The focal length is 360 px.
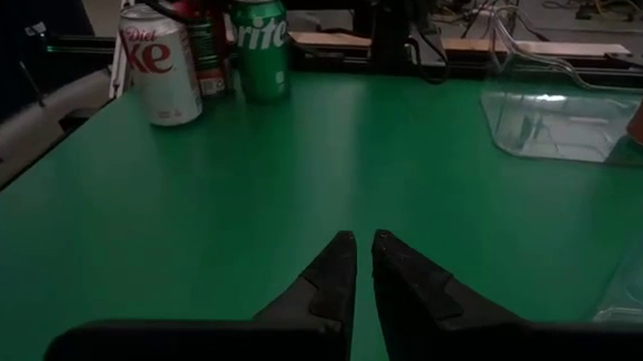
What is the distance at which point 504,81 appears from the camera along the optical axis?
49.9 centimetres

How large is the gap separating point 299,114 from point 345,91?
0.087 metres

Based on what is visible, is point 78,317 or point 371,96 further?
point 371,96

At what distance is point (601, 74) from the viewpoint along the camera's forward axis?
494 millimetres

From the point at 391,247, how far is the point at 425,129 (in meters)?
0.348

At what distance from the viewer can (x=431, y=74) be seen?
1.687 feet

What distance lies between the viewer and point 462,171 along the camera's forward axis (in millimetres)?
353

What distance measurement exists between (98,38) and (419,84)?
0.552m

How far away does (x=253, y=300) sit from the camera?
0.248m

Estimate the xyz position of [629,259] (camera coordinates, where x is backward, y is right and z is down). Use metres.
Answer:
(-0.268, 0.235, 0.061)

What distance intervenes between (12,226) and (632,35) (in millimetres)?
3853

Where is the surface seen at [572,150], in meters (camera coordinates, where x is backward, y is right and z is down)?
(-0.376, 0.268, -0.033)

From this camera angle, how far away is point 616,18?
3.109 metres

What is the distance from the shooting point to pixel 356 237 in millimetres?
290

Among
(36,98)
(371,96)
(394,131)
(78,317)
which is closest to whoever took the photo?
(78,317)

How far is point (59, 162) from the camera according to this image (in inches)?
14.76

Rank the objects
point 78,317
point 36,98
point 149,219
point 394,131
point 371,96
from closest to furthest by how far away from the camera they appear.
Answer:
point 78,317 → point 149,219 → point 394,131 → point 371,96 → point 36,98

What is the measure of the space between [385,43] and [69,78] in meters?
2.724

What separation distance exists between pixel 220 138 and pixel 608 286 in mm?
374

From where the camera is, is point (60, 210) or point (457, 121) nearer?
point (60, 210)

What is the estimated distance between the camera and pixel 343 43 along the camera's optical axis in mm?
588

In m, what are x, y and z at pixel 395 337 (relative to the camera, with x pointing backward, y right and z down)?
(-0.084, 0.017, 0.037)

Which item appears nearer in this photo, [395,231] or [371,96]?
[395,231]
